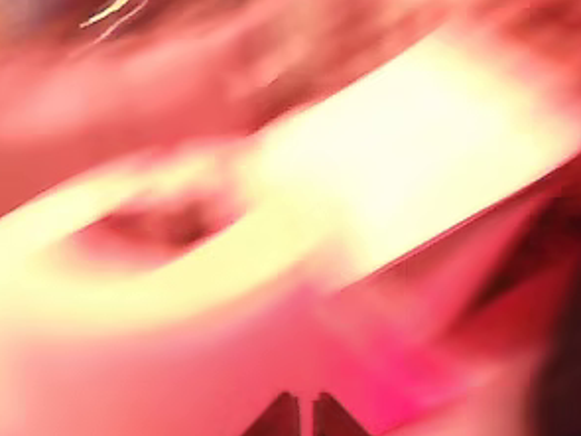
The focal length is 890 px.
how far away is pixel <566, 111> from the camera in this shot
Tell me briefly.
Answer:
Somewhere near 534 mm.
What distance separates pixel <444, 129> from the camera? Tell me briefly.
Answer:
About 568 mm.
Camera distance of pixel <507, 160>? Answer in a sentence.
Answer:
It's about 515 mm away.
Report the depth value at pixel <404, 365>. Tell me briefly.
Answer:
Around 505 mm.
